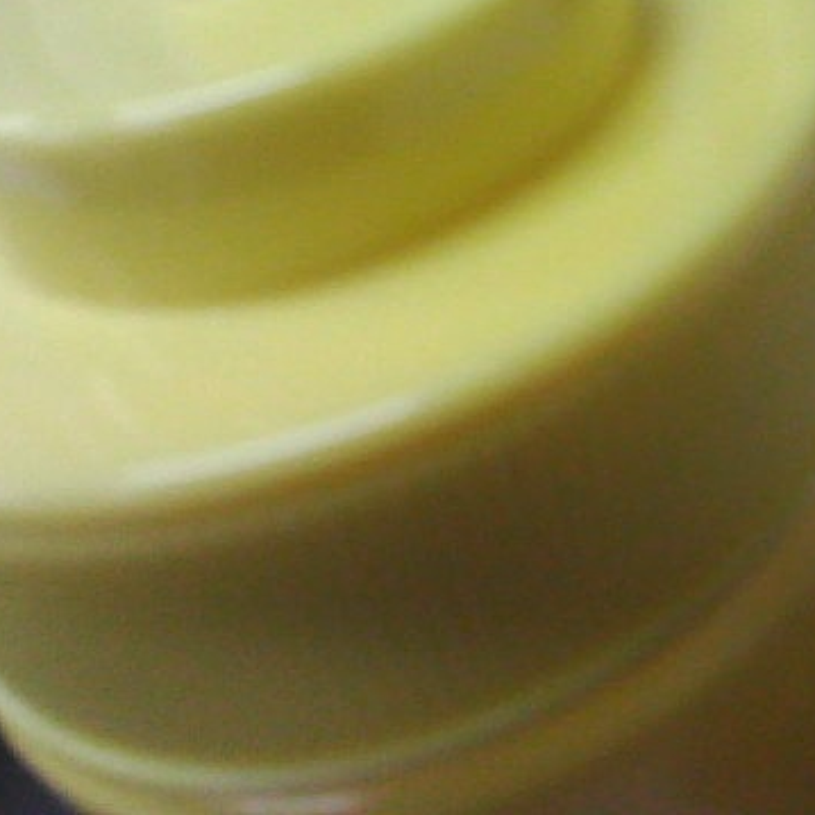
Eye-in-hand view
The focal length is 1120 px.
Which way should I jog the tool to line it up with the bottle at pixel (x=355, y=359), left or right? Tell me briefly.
To line up with the bottle at pixel (x=355, y=359), the gripper must shift left.

